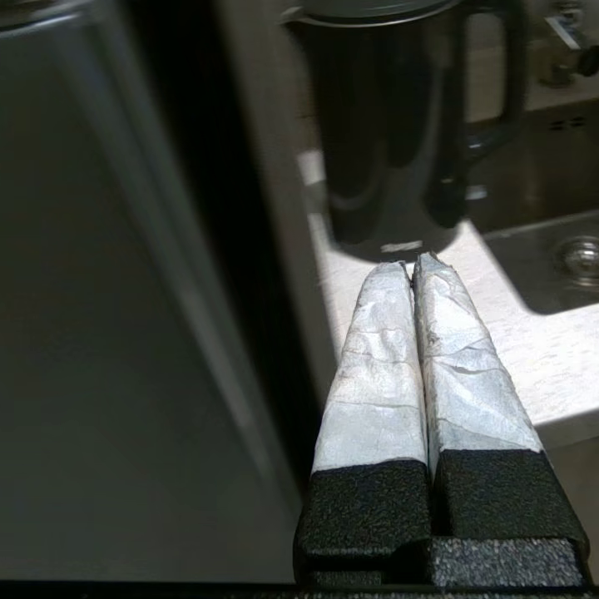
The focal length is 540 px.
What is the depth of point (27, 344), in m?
0.16
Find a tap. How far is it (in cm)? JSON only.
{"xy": [572, 55], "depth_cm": 71.2}
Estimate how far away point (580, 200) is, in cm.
88.2
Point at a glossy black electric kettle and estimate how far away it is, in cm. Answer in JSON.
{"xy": [383, 47], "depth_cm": 39.1}
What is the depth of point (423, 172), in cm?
46.8
